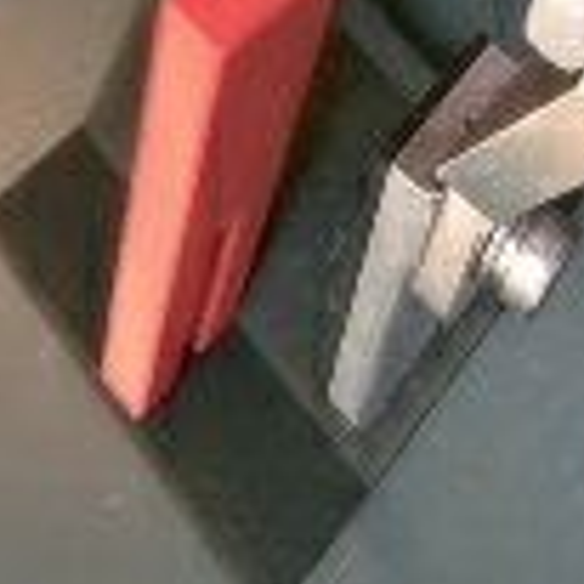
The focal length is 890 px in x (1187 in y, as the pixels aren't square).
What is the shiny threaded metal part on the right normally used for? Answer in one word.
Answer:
Fastening
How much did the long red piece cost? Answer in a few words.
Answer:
Can't tell from the photo.
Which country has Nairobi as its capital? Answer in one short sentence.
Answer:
Nairobi is the capital of Kenya.
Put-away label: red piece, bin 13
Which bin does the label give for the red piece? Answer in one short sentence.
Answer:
The label says it goes in bin 13.
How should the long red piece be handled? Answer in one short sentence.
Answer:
Hold it gently but firmly by its flat sides and avoid bending the slotted end.
depth from camera for the spot near (x=212, y=150)
In centimeters, please.
Answer:
17.4
how far is the spot near (x=212, y=150) from the spot near (x=257, y=388) in real life
In centimeters, please.
Answer:
8.7
Can you tell how far the spot near (x=257, y=388) is from the camera? In centimeters, please.
Answer:
25.1
